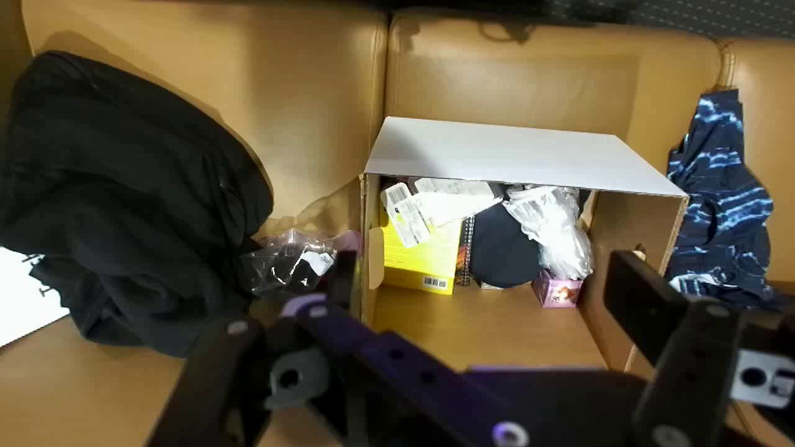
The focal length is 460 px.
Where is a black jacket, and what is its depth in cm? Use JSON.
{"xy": [124, 194], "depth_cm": 63.6}
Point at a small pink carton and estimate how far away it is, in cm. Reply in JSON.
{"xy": [557, 290], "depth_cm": 81.2}
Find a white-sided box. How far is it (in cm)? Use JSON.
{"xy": [522, 151], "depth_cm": 65.4}
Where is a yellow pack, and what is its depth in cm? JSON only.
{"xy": [426, 255], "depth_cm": 81.5}
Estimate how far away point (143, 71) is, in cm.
75.4
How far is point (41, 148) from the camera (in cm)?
62.1
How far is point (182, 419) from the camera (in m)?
0.081
